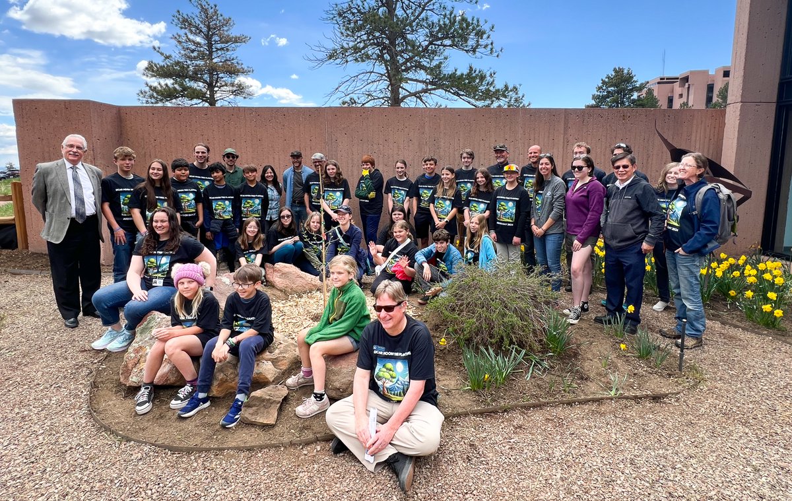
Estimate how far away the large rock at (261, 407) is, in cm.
310.9
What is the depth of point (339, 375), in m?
3.287
